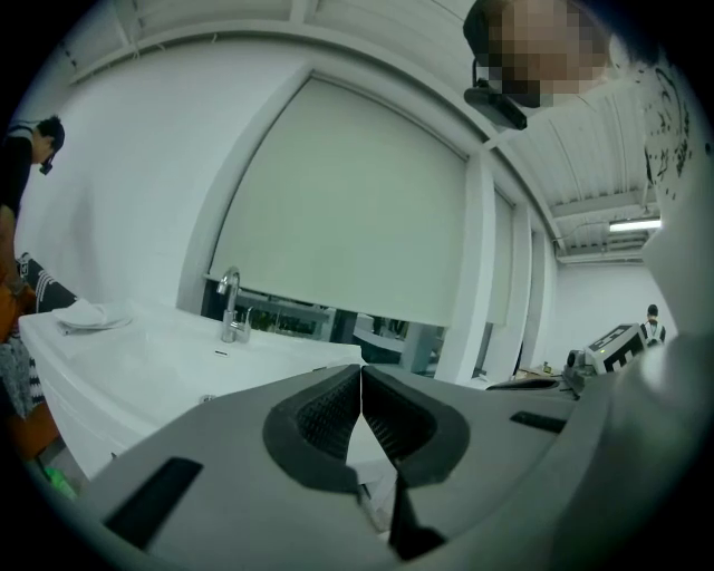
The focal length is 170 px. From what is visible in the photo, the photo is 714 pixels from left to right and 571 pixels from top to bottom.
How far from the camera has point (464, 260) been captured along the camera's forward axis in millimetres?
1196

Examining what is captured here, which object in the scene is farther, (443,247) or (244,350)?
(443,247)

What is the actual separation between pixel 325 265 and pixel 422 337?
115.4cm

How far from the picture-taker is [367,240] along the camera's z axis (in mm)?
922

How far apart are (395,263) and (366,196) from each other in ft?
1.411

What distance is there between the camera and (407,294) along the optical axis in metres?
1.026

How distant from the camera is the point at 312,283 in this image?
32.50 inches

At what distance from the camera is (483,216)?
110.5 centimetres

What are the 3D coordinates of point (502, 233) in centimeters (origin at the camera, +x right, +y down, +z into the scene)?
(163.2, -54.6, 152.7)

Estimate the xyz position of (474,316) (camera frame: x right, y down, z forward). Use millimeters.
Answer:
(827, 246, 1048)

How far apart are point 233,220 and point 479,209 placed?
1.687 m

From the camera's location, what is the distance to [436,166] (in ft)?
3.697

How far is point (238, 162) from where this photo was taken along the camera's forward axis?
604 mm

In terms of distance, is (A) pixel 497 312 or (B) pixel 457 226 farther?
(A) pixel 497 312

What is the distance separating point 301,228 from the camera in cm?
79.7

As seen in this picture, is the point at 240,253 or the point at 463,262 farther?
the point at 463,262

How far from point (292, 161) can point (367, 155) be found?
1.513 feet

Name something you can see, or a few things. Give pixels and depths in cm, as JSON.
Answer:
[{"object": "faucet", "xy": [232, 303], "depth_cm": 48.0}]
